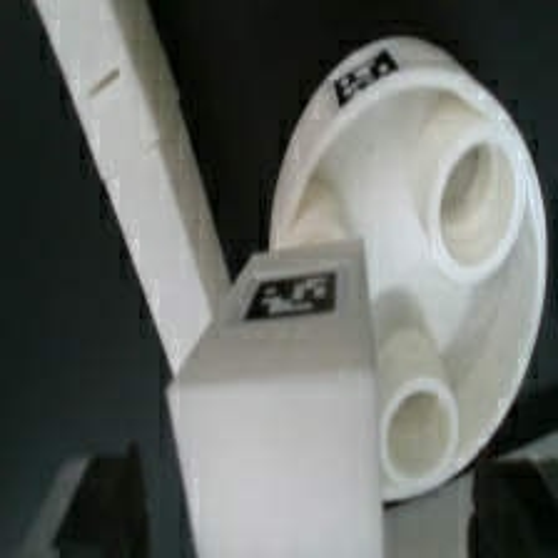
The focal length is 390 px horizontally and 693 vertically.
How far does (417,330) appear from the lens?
17.2cm

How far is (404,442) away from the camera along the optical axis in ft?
0.577

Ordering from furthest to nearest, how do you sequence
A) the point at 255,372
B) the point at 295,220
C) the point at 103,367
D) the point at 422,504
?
the point at 422,504, the point at 103,367, the point at 295,220, the point at 255,372

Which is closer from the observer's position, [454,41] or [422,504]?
[454,41]

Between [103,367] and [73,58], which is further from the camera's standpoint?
[103,367]

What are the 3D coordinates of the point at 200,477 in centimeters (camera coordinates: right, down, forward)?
(-1.5, 2.0, 7.0)

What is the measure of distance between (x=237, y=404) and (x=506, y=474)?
5.2 centimetres

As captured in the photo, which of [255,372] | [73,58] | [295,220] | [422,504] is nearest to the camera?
[255,372]

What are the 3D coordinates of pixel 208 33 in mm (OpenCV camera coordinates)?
(-28, -50, 146)

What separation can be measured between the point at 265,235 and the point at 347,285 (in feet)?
0.287

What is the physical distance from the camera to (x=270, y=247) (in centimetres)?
16.4

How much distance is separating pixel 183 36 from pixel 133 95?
32 millimetres

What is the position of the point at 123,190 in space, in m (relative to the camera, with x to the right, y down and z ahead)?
(-0.053, -0.016, 0.130)

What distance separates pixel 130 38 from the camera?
0.404ft

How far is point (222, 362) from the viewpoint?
0.072 meters

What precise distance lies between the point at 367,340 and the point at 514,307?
0.386 ft

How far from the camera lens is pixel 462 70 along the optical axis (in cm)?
14.1

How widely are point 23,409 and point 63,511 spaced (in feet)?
0.504

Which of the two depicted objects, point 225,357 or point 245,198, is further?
point 245,198

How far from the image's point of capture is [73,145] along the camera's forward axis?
157mm

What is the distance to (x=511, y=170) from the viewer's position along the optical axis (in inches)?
5.23

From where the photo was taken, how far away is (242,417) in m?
0.066

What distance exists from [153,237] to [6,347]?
0.100 m
